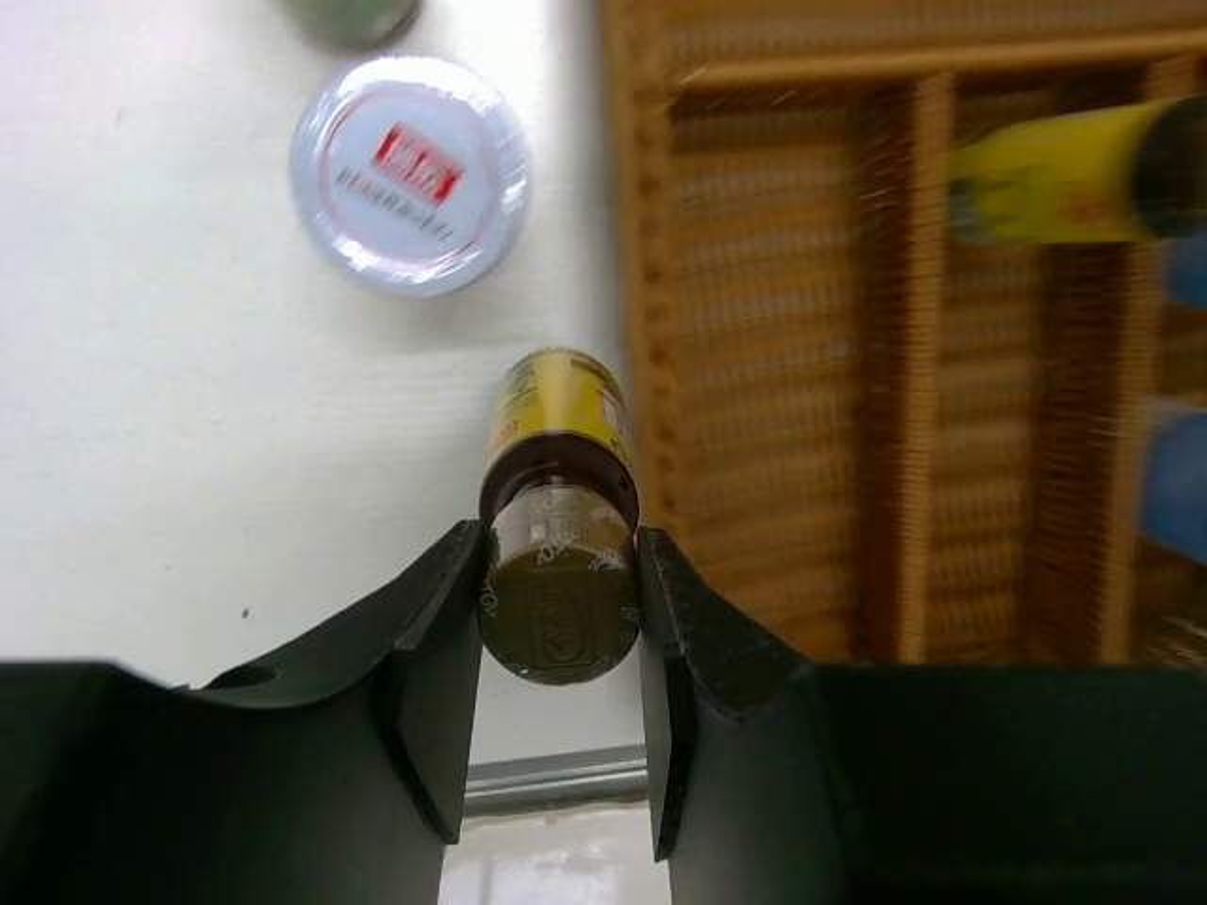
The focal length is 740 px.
> Could you tell me how far apart the white-lidded jar @ (408,159) and the wicker tray @ (894,423) really are?
[a] 12.2 centimeters
[b] 7.4 centimeters
[c] 32.6 centimeters
[d] 19.9 centimeters
d
> Now determine: the wicker tray or the white-lidded jar @ (408,159), which is farther from the camera?
[a] the white-lidded jar
[b] the wicker tray
b
> Compared to 9 centimeters, is the white-lidded jar @ (408,159) wider?
[a] Yes
[b] No
b
